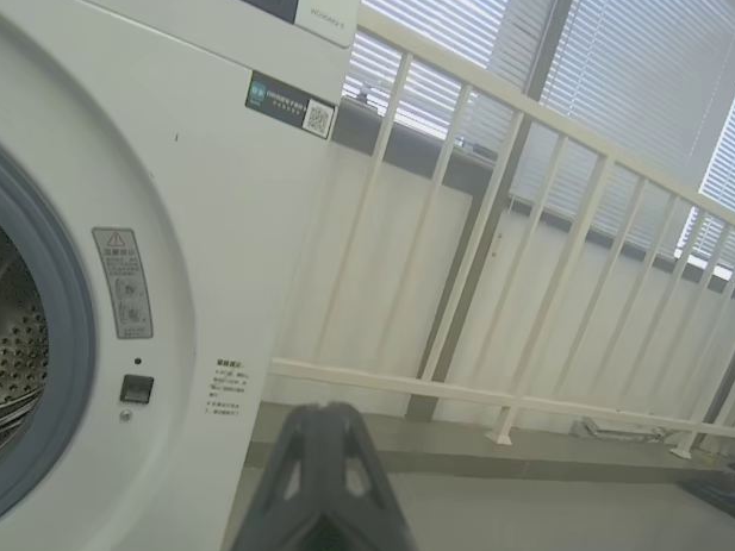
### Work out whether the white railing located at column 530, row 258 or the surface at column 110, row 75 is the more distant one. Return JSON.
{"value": "white railing located at column 530, row 258"}

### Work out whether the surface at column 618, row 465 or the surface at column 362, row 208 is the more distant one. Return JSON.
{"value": "surface at column 618, row 465"}

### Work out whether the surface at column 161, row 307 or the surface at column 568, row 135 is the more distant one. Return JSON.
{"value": "surface at column 568, row 135"}

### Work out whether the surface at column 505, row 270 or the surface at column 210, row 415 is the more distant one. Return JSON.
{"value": "surface at column 505, row 270"}

